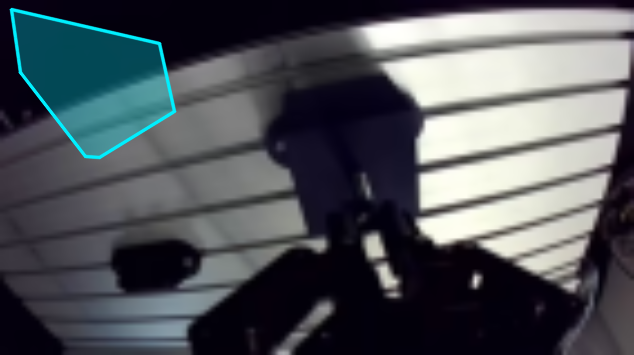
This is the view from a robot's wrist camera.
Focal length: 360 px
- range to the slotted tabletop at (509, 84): 25 centimeters
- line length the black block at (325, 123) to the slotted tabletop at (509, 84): 17 centimeters
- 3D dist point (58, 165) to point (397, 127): 29 centimeters
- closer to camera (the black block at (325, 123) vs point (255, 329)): point (255, 329)
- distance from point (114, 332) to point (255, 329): 45 centimeters
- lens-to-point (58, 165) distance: 28 centimeters
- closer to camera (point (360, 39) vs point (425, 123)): point (360, 39)
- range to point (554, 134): 27 centimeters
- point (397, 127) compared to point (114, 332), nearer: point (397, 127)
